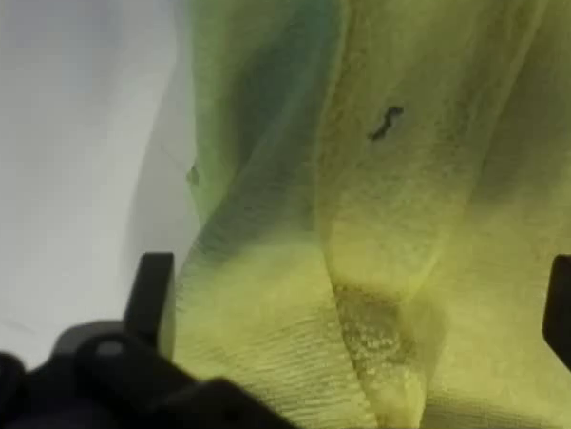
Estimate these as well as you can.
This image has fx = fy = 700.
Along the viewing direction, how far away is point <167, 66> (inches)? The range from the camera to point <167, 66> is 8.3 inches.
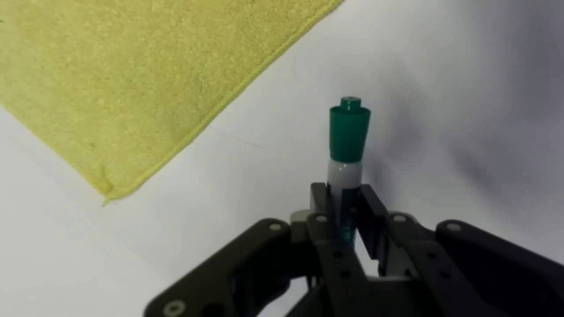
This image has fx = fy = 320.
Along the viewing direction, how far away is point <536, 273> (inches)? The range from the camera to point <536, 273> is 3.8 inches.
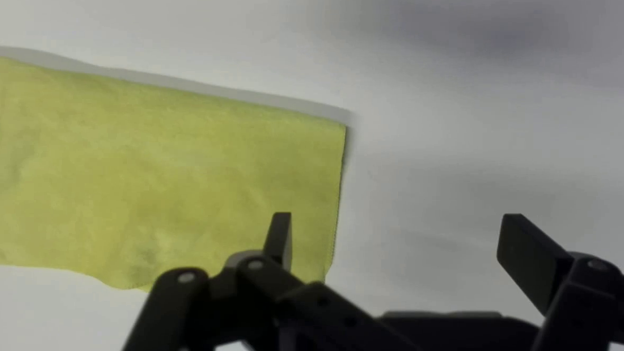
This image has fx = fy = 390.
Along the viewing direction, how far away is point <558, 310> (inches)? The range from the camera to point <558, 310> is 3.4 inches.
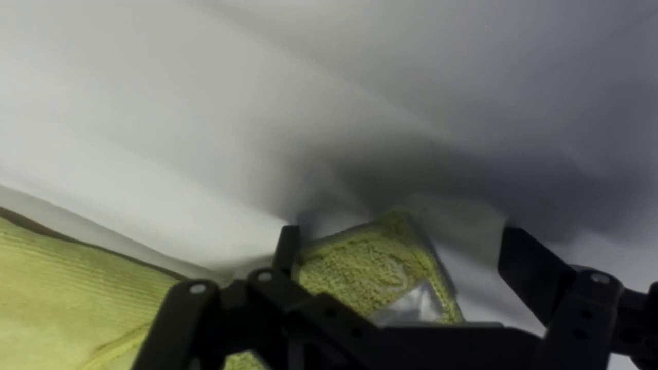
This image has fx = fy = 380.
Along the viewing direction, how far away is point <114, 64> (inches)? The range from the camera to point <114, 64> is 5.9 inches.
